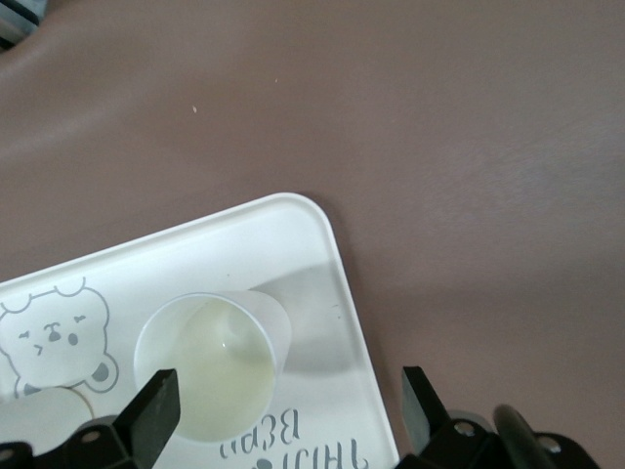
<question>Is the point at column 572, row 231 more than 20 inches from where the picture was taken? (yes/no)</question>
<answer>no</answer>
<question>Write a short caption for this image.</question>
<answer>White cup on a bear-print tray</answer>
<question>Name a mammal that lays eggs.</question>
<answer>The platypus is a mammal that lays eggs.</answer>
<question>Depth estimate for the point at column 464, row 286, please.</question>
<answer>9.9 inches</answer>
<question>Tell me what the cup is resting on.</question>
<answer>The cup is resting on a white tray.</answer>
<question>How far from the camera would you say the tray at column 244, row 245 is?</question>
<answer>10.7 inches</answer>
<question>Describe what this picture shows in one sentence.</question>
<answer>A white cup holding a pale liquid stands on a white tray with a cartoon bear and lettering, on a brown surface, with black gripper parts at the bottom edge.</answer>
